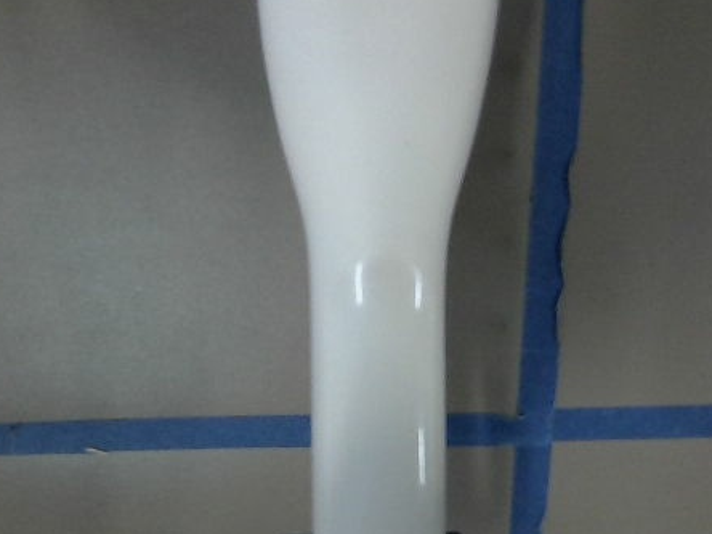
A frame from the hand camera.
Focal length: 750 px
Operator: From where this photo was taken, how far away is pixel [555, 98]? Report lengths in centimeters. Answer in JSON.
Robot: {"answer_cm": 17.8}
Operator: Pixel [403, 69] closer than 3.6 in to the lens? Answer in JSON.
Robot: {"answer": false}
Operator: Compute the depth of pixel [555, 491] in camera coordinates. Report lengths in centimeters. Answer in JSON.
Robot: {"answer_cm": 20.8}
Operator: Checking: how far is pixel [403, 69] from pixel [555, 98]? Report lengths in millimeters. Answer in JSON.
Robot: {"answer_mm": 67}
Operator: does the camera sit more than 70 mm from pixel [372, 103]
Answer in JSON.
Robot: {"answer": true}
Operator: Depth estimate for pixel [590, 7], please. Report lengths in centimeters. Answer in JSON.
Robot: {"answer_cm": 17.3}
